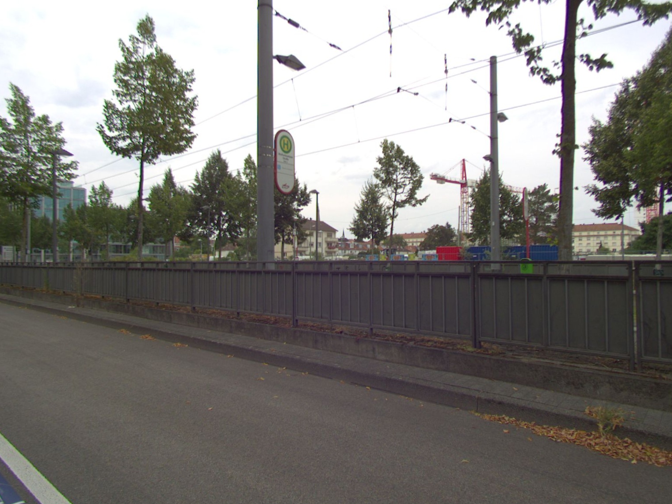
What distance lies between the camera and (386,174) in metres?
19.5

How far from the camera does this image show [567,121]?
4.71 meters

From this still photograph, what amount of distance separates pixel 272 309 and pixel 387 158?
13.4 meters

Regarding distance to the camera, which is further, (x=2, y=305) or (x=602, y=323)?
(x=2, y=305)

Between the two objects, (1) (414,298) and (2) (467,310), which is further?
(1) (414,298)

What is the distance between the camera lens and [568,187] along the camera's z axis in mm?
4684

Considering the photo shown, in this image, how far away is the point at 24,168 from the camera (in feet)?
53.8

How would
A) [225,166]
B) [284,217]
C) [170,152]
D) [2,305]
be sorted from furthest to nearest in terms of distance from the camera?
[225,166] → [284,217] → [2,305] → [170,152]

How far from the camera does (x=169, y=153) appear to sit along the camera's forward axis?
34.8 ft

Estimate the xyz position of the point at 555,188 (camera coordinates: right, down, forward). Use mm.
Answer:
(2322, -655, 4686)

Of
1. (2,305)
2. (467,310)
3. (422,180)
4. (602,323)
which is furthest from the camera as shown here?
(422,180)

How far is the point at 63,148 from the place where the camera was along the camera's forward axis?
57.4 feet

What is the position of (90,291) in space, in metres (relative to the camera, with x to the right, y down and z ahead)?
(-6.56, 1.03, 11.69)

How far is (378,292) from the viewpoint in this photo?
5635 mm

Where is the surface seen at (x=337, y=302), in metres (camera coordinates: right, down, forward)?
(0.02, 0.67, 6.08)

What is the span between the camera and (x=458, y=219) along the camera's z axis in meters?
63.6

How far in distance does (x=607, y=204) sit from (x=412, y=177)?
1349 cm

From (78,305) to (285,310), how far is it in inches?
317

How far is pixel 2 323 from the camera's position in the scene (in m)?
10.3

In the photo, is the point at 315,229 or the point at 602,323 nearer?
the point at 602,323

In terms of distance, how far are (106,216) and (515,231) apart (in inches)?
1340

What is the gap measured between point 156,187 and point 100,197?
597 inches

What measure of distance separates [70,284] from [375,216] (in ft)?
78.8
